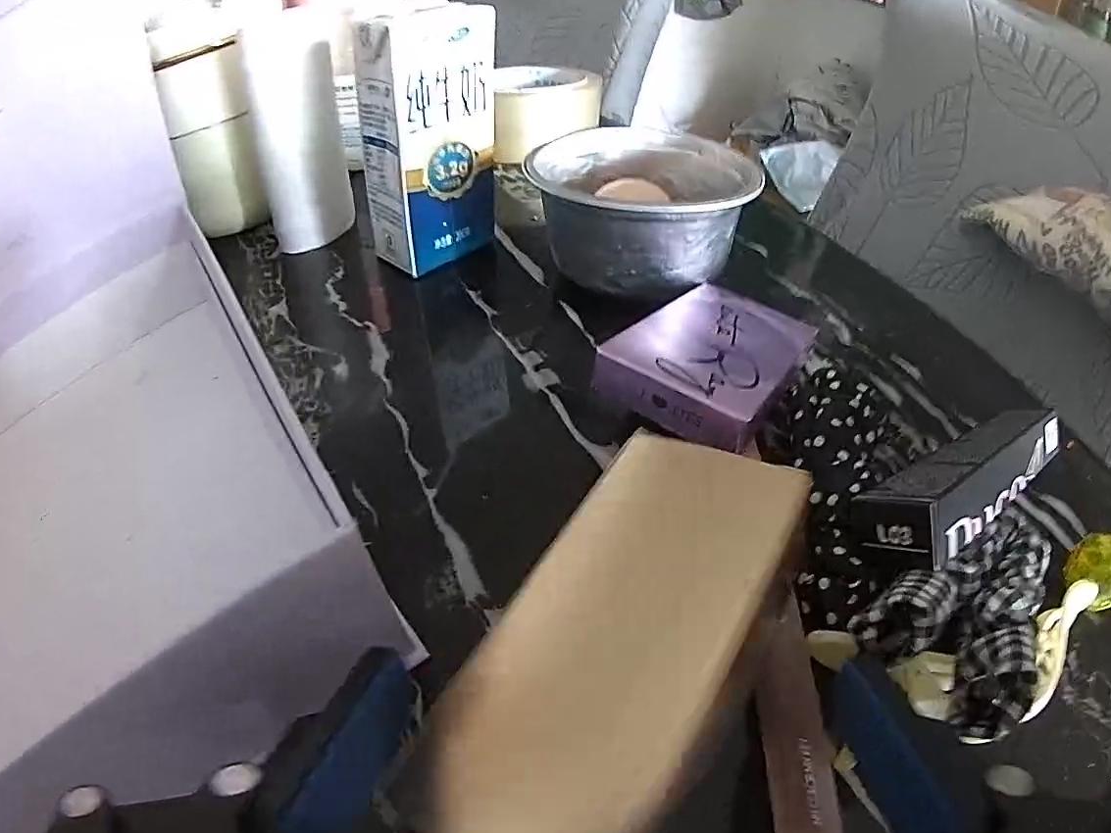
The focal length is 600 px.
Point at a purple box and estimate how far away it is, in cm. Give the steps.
Position in the image: (706, 366)
Endpoints: (624, 329), (779, 396)
Size in pixels = sqrt((779 - 624)^2 + (396 - 329)^2) = 169 px
Real size: about 5.3 cm
Depth = focal length * real size / size in pixels = 600 * 5.3 / 169 = 18.8 cm
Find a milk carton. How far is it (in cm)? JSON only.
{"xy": [424, 120], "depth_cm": 20.0}
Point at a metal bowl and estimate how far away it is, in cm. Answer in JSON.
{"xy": [644, 218], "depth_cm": 19.9}
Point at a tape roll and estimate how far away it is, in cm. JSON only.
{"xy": [545, 107], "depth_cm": 32.2}
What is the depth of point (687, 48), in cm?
164.2
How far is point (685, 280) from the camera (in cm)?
23.2
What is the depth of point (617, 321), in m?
0.24
